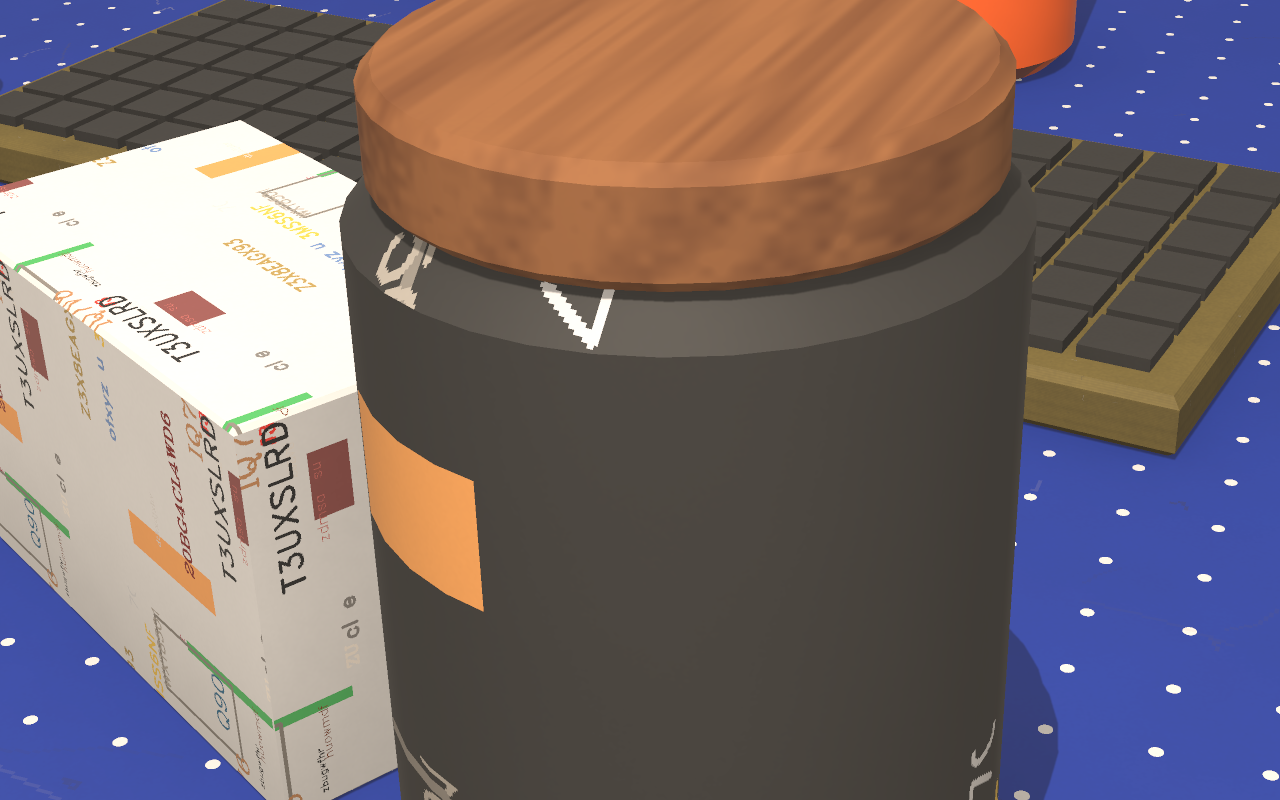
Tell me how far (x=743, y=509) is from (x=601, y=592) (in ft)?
0.065

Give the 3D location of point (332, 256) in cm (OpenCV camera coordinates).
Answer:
(-5.2, -2.4, 35.1)

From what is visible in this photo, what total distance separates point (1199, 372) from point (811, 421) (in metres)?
0.227

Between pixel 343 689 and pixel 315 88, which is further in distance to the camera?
pixel 315 88

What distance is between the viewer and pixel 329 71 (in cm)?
60.1

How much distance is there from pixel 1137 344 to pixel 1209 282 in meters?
0.036

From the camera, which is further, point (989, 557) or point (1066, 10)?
point (1066, 10)

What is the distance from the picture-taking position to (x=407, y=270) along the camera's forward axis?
23.6cm

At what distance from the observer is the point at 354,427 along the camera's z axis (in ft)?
1.023

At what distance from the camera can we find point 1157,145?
57.7cm

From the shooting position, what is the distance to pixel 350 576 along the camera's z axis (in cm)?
32.2

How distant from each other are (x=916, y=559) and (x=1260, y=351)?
0.819ft

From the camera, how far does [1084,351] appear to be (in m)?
0.435

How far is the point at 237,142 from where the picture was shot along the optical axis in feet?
1.311

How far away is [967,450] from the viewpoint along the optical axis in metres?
0.242

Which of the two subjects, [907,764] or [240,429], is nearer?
[907,764]

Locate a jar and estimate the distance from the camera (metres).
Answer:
(692, 395), 0.223 metres

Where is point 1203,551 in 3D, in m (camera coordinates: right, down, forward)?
(0.107, 0.029, 0.395)
